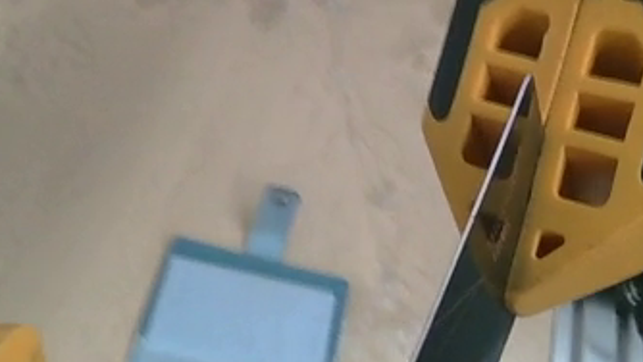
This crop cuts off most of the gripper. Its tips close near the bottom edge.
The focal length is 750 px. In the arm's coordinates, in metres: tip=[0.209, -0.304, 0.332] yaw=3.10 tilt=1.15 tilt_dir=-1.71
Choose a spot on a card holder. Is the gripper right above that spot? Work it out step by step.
Card holder: pixel (239, 339)
Going straight down, the gripper lands: below the image
Error right in the image ≈ 0.012 m
Error up in the image ≈ 0.110 m
Image right, in the arm's axes = (cos(yaw), sin(yaw)) = (cos(3.10), sin(3.10)) = (-0.999, 0.042)
Image up, in the arm's axes = (-sin(yaw), cos(yaw)) = (-0.042, -0.999)
Move = error right × image right + error up × image up = 0.012 × (-0.999, 0.042) + 0.110 × (-0.042, -0.999) = (-0.017, -0.109) m
Target = tip + move = (0.209, -0.304) + (-0.017, -0.109) = (0.192, -0.413) m
Length of the move = √((-0.017)² + (-0.109)²) = 0.110 m
Lined up (within 0.02 m)? 0.110 ≥ 0.02, so no
